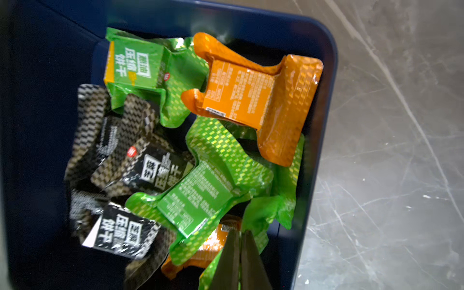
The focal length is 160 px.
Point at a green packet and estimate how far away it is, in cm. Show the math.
Location: (228, 178)
Endpoints: (166, 226), (241, 146)
Size in pixels = sqrt((241 - 166)**2 + (226 - 146)**2) = 110 px
Physical size ~ 7.4 cm
Distance = focal length * physical size / size in pixels = 160 * 7.4 / 110 = 10.8 cm
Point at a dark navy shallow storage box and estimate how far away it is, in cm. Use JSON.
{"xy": [55, 50], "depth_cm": 11.8}
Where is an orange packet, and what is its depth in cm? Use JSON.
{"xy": [260, 97], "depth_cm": 10.7}
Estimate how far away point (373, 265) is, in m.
0.157
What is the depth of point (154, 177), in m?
0.118
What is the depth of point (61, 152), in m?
0.133
